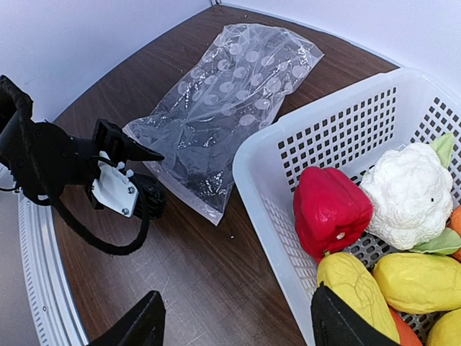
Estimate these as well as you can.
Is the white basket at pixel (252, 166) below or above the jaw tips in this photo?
above
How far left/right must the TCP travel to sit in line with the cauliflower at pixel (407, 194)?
right by 6 inches
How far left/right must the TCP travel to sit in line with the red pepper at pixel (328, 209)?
right by 3 inches
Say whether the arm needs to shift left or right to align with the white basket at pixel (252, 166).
right
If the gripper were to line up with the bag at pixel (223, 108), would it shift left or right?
left
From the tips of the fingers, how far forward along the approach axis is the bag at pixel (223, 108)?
about 14 inches
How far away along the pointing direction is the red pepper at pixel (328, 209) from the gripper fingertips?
about 4 inches
